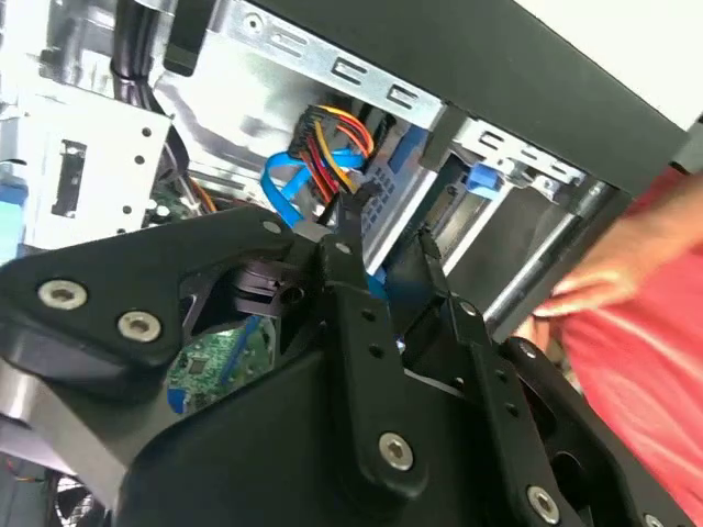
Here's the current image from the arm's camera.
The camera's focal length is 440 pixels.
1. Distance, the surface at (505, 281) to the surface at (253, 150)? Measure in inches.
8.0 inches.
2. How much distance separates the camera from the surface at (505, 281)? Measure in inches.
10.2 inches.
3. Tell me the distance between the camera and the surface at (253, 150). Measure in inches.
12.9 inches.
